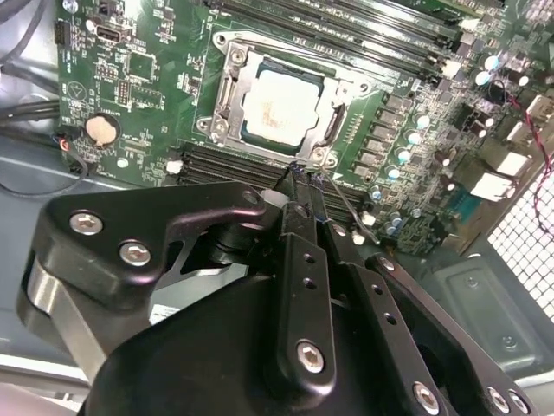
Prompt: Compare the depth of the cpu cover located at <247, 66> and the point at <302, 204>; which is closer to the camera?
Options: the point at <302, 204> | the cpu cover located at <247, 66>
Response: the point at <302, 204>

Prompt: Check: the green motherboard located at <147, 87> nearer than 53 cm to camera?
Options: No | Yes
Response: Yes

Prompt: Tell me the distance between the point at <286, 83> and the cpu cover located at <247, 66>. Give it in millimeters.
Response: 26 mm

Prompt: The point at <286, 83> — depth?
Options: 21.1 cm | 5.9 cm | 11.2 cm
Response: 21.1 cm

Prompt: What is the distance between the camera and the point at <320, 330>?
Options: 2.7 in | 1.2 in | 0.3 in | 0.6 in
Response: 2.7 in

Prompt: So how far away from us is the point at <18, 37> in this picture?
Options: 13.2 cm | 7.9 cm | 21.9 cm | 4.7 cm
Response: 21.9 cm

